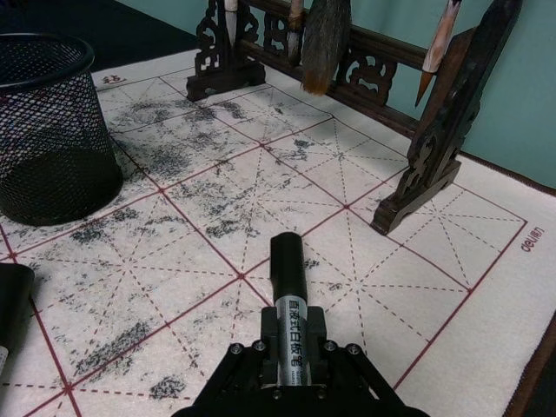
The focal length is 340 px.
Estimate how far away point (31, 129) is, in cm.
18.8
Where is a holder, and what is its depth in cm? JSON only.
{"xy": [52, 131], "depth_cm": 19.6}
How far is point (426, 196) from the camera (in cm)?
25.8
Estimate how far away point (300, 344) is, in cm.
15.2
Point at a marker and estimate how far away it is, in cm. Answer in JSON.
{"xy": [287, 287], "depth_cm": 16.9}
